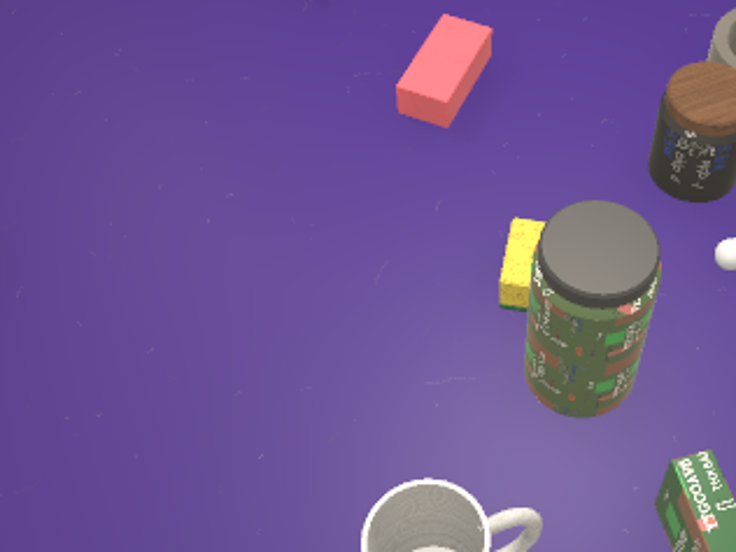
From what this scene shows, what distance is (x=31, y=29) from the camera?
0.98 metres

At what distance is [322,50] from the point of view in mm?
940

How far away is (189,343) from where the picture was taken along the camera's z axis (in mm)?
772

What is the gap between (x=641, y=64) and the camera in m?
0.90

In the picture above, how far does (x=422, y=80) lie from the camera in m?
0.86

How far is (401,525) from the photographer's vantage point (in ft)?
2.03

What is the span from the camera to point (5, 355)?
0.78 metres

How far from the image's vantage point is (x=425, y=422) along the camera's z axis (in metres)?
0.72

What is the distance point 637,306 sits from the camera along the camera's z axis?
0.60 metres
